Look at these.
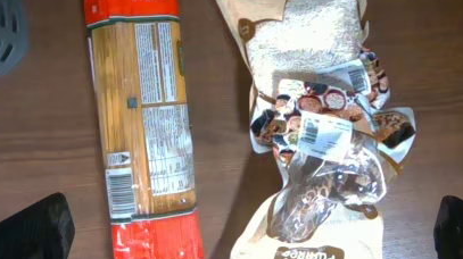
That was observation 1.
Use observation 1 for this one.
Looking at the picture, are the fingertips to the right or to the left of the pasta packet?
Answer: Right.
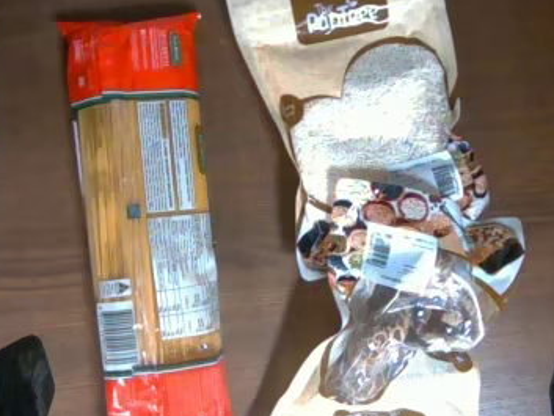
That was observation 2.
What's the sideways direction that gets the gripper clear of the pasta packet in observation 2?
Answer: Right.
